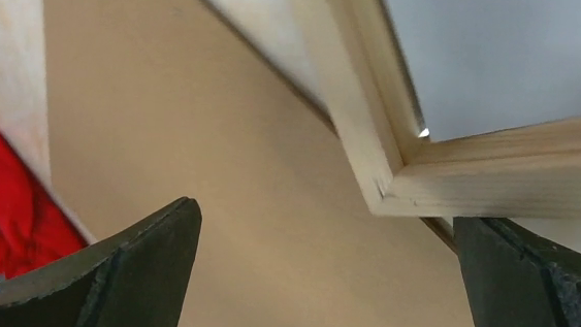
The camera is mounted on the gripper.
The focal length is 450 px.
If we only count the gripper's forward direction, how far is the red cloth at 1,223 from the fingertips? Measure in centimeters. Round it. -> I'd say 13 cm.
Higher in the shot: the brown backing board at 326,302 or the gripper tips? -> The gripper tips are higher in the shot.
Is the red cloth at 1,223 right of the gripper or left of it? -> Left, judging by the image.
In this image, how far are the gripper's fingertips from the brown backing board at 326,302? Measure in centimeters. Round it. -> approx 10 cm
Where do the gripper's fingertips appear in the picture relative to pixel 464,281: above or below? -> The gripper's fingertips appear above pixel 464,281 in the picture.
